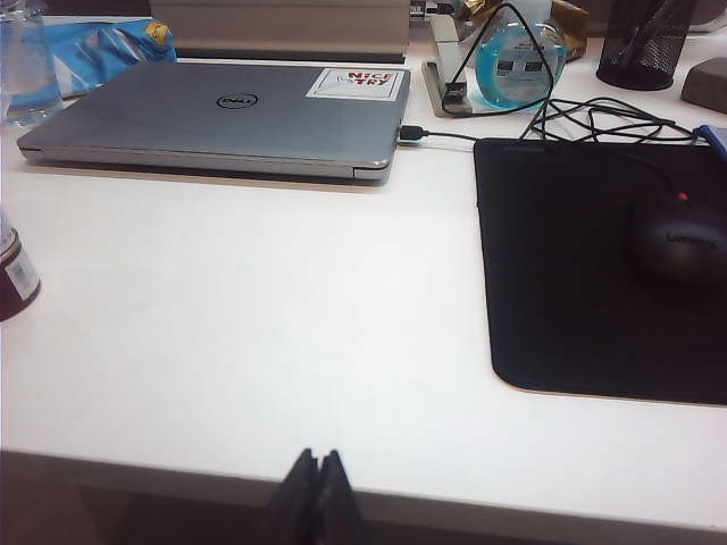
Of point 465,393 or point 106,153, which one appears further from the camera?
point 106,153

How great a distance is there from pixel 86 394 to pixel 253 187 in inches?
8.31

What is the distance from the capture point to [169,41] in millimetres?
632

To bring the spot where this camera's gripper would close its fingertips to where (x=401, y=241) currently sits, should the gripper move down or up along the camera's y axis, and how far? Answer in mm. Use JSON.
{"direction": "up", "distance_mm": 58}

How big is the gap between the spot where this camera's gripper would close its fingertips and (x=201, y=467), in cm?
15.5

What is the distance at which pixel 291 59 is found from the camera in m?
0.74

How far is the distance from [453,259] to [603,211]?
126 millimetres

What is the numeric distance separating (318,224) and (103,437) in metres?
0.20

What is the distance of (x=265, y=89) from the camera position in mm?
535

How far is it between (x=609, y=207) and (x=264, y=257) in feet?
0.83

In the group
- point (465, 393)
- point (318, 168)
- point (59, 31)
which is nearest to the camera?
point (465, 393)

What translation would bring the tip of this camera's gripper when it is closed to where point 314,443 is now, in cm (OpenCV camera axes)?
(-1.7, 4.2, 14.0)

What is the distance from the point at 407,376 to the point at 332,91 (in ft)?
1.18

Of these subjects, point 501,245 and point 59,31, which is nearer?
point 501,245

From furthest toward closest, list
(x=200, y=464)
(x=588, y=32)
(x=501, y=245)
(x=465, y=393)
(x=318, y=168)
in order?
(x=588, y=32), (x=318, y=168), (x=501, y=245), (x=465, y=393), (x=200, y=464)

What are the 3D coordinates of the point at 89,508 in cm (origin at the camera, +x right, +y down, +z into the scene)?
(-13.2, 11.2, 24.4)

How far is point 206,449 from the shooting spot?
23.5 cm

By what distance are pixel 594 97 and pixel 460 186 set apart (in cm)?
26.3

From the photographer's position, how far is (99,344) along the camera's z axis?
0.29 metres

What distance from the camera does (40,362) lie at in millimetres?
277

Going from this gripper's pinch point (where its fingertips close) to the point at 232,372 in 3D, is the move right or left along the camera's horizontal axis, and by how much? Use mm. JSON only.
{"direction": "left", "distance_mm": 63}

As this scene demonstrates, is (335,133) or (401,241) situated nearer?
(401,241)

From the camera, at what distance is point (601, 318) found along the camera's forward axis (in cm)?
29.2

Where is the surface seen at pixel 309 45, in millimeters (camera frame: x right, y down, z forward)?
(-86, -319, 735)

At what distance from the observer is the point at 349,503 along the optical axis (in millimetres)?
81

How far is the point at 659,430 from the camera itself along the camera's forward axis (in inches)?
9.38

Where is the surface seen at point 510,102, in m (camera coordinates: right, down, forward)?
(0.145, -0.173, 0.533)
